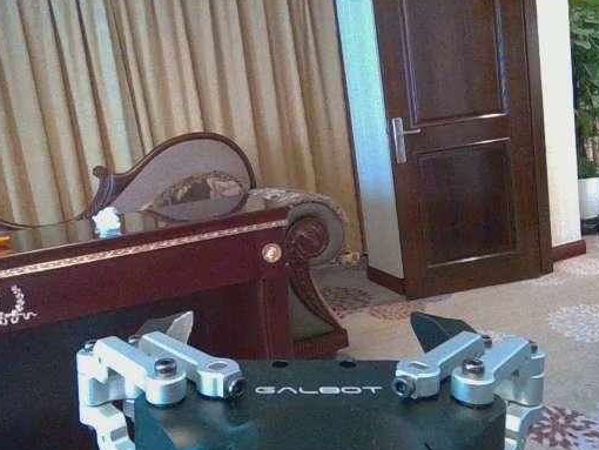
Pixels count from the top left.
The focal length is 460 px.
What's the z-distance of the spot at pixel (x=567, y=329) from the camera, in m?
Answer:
1.99
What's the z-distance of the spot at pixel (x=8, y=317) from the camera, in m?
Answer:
0.87
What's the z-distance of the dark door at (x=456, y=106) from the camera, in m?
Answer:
2.46
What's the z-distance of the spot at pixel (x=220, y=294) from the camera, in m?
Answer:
1.38
